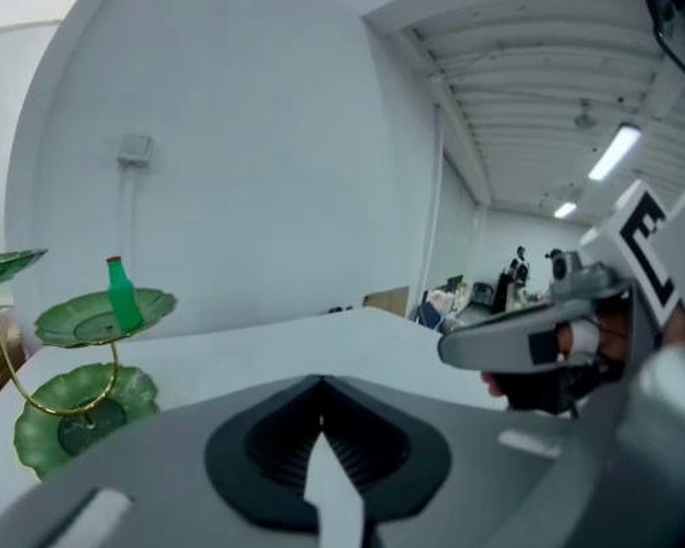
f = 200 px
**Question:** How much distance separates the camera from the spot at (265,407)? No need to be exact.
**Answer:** 6 centimetres or so.

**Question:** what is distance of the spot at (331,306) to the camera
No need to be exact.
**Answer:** Depth: 97 centimetres.

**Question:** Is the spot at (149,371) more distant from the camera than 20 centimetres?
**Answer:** yes

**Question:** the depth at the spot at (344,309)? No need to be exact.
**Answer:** I'd estimate 105 centimetres.

